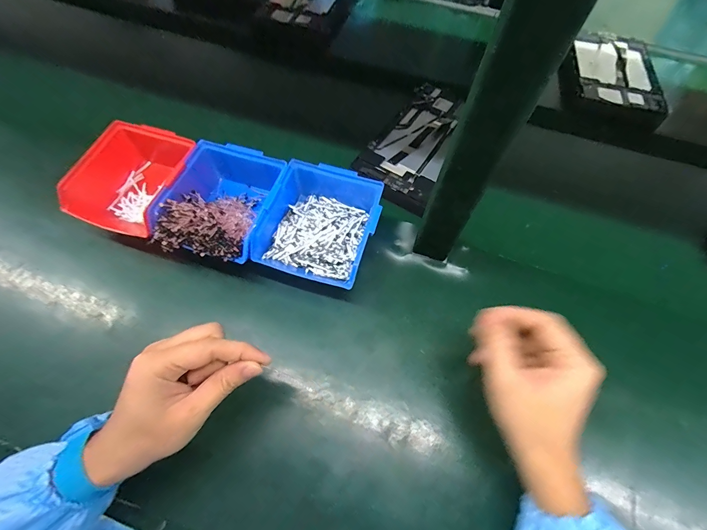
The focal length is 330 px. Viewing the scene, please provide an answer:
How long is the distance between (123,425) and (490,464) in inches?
12.35

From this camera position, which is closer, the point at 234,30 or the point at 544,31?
the point at 544,31

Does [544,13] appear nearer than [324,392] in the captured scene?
Yes

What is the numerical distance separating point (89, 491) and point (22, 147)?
2.634 ft

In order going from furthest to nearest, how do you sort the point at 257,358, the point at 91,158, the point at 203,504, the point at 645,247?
the point at 645,247 → the point at 91,158 → the point at 203,504 → the point at 257,358

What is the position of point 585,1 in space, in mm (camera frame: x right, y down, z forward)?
(124, -141, 177)

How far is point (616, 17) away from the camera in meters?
0.797

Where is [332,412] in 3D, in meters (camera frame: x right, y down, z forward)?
(-0.021, 0.150, 0.337)

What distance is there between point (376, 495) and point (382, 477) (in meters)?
0.016

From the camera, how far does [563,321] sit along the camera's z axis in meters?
0.276

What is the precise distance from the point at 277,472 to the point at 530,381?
24.2 centimetres

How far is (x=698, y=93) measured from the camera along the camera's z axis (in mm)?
1082

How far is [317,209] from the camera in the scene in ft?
1.416

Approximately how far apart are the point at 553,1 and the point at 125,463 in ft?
1.293

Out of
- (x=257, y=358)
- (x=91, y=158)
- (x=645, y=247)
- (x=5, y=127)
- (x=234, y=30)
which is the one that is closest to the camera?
(x=257, y=358)

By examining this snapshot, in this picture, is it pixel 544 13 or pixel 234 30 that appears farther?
pixel 234 30

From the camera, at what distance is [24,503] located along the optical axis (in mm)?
223

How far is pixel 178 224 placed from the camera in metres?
0.373

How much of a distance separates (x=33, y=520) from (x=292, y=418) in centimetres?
19.2

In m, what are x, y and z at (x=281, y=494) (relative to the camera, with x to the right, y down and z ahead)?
(-0.066, 0.212, 0.306)

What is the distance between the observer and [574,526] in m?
0.236

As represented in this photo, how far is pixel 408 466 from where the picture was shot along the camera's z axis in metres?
0.319

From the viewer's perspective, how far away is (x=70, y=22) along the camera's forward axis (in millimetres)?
623
